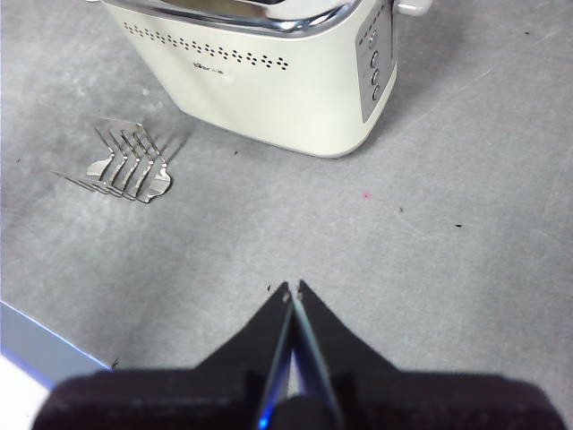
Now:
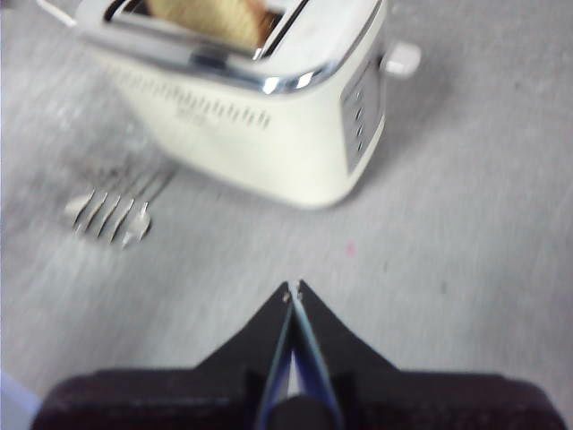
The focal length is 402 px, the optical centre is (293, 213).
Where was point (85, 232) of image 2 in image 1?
[109, 191]
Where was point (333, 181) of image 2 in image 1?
[349, 128]
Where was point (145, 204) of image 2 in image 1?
[165, 163]
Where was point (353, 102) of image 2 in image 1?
[368, 45]
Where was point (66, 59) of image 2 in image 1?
[78, 28]
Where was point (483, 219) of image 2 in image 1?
[495, 161]
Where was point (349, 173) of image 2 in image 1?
[364, 121]
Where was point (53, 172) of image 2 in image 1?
[73, 136]
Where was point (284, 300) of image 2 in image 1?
on the gripper
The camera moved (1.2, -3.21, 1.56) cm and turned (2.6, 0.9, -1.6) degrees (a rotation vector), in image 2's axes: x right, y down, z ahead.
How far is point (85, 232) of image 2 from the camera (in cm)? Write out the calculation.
In image 1: (109, 191)
Lens distortion: small
Corrected for the turn = (109, 191) rotated by (-2.6, -0.9, 1.6) degrees = (102, 204)
Shift in y = 204 − 232 = -28 px
Pixels from centre = 204 − 213 = -9 px
Depth = (focal length × move down − pixels from centre × move ahead) / shift = (402 × (-3.21) − (-9) × 1.56) / (-28) = (-1290.42 − (-14.04)) / (-28) = -1276.38 / (-28) = 45.6 cm
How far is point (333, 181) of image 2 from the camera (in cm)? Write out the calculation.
In image 1: (349, 128)
Lens distortion: small
Corrected for the turn = (349, 128) rotated by (-2.6, -0.9, 1.6) degrees = (344, 149)
Shift in y = 149 − 181 = -32 px
Pixels from centre = 149 − 213 = -64 px
Depth = (focal length × move down − pixels from centre × move ahead) / shift = (402 × (-3.21) − (-64) × 1.56) / (-32) = (-1290.42 − (-99.84)) / (-32) = -1190.58 / (-32) = 37.2 cm
